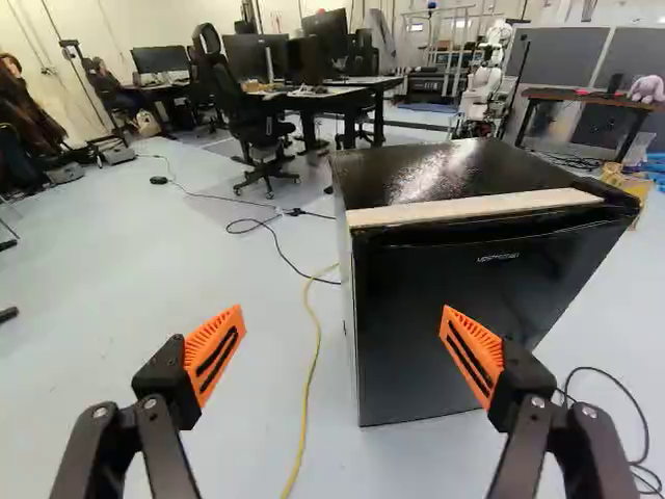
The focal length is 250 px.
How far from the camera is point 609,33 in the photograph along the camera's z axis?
210.4 centimetres

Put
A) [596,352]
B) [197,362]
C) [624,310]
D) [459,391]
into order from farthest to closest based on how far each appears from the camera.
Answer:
[624,310] → [596,352] → [459,391] → [197,362]

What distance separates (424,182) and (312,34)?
209.6 cm

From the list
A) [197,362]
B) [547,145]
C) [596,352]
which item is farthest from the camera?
[547,145]

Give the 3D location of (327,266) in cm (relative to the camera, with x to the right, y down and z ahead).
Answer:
(-8.8, 4.0, 147.6)

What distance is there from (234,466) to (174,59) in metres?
4.960

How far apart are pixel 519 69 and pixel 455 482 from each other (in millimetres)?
3580

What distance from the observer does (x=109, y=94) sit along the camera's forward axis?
4354 millimetres

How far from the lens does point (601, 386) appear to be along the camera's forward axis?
35.07 inches

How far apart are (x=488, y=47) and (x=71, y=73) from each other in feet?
21.528

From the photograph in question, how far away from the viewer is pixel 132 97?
14.959 ft

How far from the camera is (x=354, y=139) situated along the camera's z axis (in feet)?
7.293

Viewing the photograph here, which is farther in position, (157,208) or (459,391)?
(157,208)

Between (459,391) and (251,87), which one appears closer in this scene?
(459,391)

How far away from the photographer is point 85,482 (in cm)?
7.6

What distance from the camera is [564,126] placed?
2.609 m

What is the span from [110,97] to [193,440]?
20.624ft

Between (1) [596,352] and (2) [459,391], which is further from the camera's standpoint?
(1) [596,352]

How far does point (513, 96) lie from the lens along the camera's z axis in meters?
2.649

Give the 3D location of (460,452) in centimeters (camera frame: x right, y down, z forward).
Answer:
(36.9, 60.2, 76.5)

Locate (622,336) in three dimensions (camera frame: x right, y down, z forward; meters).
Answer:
(1.217, 0.331, 1.038)

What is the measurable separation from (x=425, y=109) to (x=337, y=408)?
5.885 m

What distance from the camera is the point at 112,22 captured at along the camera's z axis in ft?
12.772
